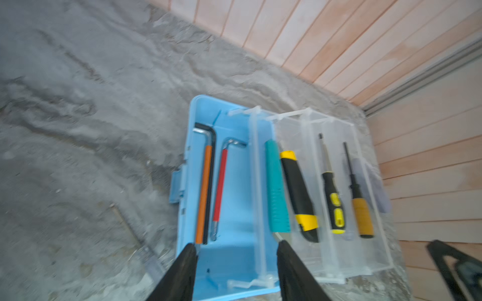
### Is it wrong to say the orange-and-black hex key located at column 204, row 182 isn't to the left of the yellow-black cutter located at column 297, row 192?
yes

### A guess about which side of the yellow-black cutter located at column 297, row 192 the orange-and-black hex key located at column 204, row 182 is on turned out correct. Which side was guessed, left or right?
left

